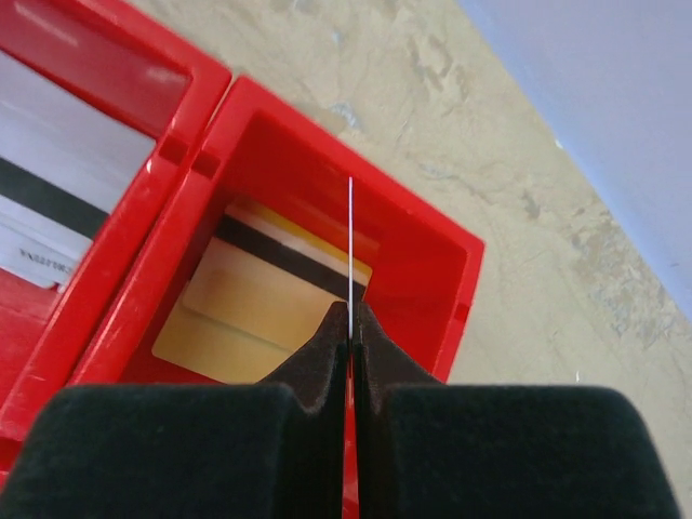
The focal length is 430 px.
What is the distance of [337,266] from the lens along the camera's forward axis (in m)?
0.227

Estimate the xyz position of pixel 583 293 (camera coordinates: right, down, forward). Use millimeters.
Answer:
(185, 23, 339)

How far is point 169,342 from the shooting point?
0.602 feet

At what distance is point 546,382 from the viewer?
0.308m

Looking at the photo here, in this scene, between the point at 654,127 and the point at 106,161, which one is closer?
the point at 106,161

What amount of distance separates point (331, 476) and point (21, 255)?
0.158 meters

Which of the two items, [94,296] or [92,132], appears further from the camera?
[92,132]

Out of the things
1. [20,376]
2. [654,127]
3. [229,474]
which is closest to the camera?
[229,474]

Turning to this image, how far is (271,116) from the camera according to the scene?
0.456 feet

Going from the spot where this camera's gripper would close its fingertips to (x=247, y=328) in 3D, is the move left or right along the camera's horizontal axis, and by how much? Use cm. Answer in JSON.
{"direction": "left", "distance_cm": 4.9}

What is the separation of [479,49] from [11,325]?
1.062 feet

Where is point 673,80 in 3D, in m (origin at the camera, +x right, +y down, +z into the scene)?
(0.210, -0.121, 0.276)

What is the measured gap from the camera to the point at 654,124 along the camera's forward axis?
0.996ft

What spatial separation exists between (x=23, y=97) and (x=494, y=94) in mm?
283

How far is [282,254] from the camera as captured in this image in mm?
211

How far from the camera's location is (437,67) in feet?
0.941

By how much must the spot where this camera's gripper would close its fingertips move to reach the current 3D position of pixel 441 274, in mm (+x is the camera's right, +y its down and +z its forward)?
(40, -12, 35)

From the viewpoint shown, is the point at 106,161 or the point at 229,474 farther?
the point at 106,161

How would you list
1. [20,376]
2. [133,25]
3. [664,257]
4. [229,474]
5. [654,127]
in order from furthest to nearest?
[664,257], [654,127], [133,25], [20,376], [229,474]

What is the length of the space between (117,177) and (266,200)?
0.063 meters

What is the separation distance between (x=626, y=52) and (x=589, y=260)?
154 millimetres

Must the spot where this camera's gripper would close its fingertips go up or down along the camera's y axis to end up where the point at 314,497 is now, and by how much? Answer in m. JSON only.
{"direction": "down", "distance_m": 0.018}

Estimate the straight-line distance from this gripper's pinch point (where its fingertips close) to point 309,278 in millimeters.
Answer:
72

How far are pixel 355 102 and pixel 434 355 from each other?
0.525 feet

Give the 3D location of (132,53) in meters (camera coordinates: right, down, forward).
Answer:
(-0.069, -0.066, 0.132)

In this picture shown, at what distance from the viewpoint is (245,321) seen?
19.9 cm

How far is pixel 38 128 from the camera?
0.531 feet
